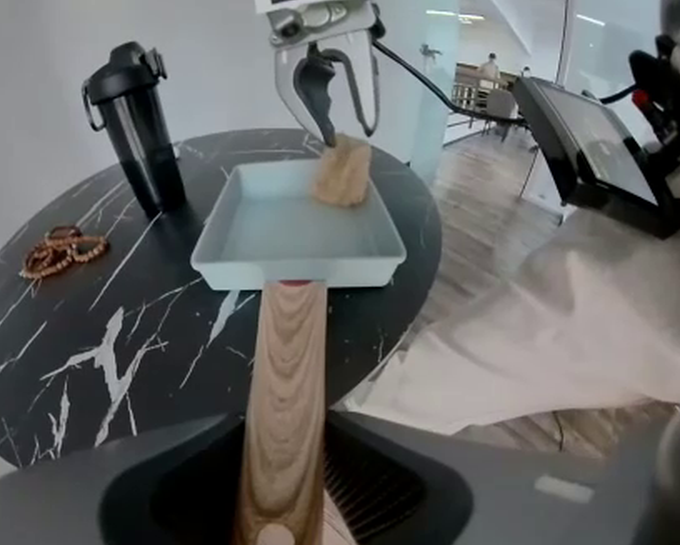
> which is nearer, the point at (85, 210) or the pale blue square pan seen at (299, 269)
The pale blue square pan seen at (299, 269) sits closer.
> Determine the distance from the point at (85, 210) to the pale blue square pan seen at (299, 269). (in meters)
Around 0.451 meters, point to point.
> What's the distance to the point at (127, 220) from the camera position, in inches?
Looks like 10.8 inches.
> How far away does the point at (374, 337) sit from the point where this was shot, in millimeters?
Close to 177 millimeters.
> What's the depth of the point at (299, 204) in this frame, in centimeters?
Roughly 29.7 centimeters from the viewpoint.
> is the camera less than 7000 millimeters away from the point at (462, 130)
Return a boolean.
True
